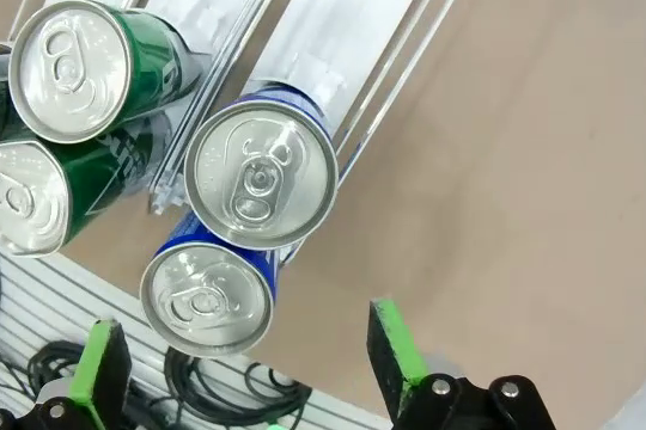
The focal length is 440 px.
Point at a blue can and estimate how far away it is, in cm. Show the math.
Pixel: (206, 292)
Endpoints: (149, 264), (270, 322)
Span in pixels = √((270 − 149)² + (322 − 264)²) = 134 px
Real span ≈ 5.0 cm
Depth = focal length × real span / span in pixels = 440 × 5.0 / 134 = 16.4 cm
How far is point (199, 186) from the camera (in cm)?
14.3
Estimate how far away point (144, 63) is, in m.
0.143
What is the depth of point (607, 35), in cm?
24.2
